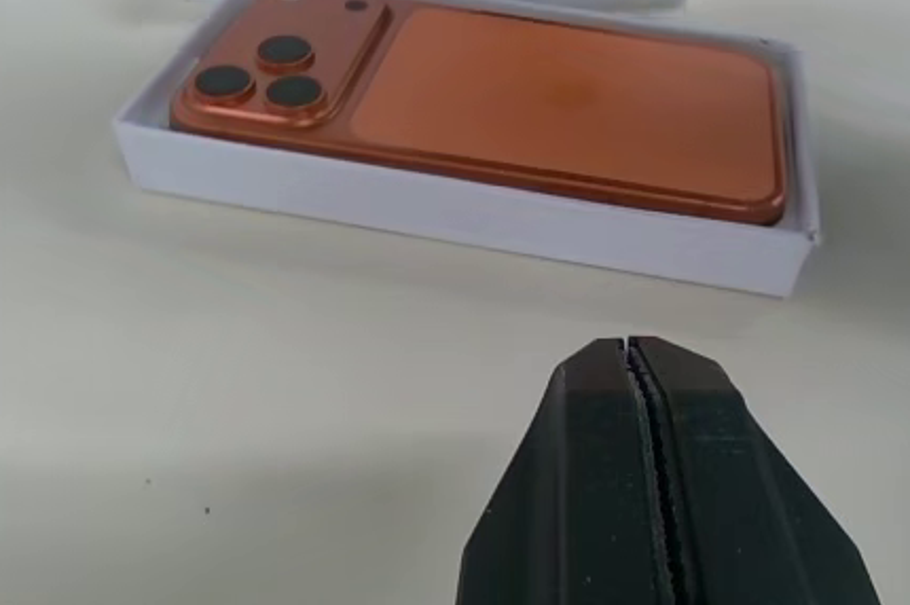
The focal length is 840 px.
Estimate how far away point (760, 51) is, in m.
0.25
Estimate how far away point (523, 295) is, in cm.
20.8
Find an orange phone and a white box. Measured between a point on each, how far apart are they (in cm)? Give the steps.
Orange phone: pixel (544, 106), depth ≈ 21.7 cm
White box: pixel (724, 254), depth ≈ 20.4 cm
Offset in the image plane ≈ 5.9 cm
Depth offset = 21.7 − 20.4 = 1.3 cm
Distance = √(offset in the image plane² + depth offset²) = √(5.9² + 1.3²) = 6.0 cm
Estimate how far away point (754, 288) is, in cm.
21.3
